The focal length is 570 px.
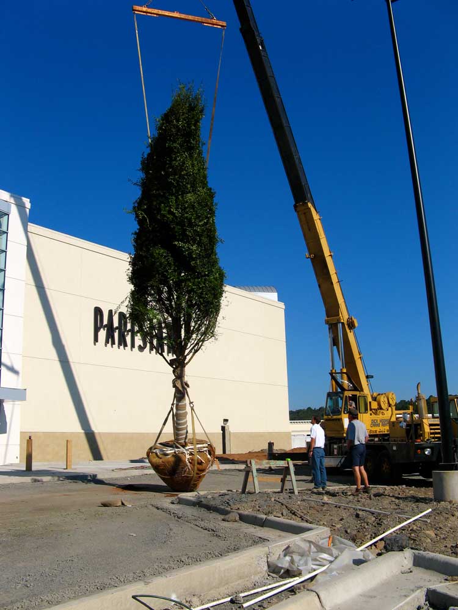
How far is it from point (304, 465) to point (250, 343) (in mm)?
16359

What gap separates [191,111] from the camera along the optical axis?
13219 millimetres

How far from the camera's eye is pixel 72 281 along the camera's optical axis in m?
26.9

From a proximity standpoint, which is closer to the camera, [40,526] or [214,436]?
[40,526]

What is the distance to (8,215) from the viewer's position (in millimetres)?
23406

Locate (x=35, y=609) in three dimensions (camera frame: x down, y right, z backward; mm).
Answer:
(2281, -1448, -4305)

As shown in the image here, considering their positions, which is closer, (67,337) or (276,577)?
(276,577)

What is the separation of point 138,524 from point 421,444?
1040 centimetres

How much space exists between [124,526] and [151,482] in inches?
313

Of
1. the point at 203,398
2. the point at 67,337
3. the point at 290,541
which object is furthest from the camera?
the point at 203,398

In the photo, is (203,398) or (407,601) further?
(203,398)

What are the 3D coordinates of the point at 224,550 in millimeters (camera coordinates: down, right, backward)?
(2655, -49, -6207)

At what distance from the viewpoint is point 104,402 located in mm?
27750

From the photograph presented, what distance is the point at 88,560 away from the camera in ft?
18.9

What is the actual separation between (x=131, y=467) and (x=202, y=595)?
55.9ft

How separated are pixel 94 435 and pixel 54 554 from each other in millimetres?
21548

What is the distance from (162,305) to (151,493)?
3935mm

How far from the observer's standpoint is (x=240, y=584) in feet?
17.5

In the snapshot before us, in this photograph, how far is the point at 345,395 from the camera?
19.4m

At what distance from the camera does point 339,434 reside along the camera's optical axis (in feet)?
62.6

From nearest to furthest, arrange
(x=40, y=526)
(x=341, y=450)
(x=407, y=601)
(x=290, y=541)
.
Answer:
1. (x=407, y=601)
2. (x=290, y=541)
3. (x=40, y=526)
4. (x=341, y=450)

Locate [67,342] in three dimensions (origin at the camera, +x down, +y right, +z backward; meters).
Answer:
(1.72, -7.38, -26.25)

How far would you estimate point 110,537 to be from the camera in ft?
22.8
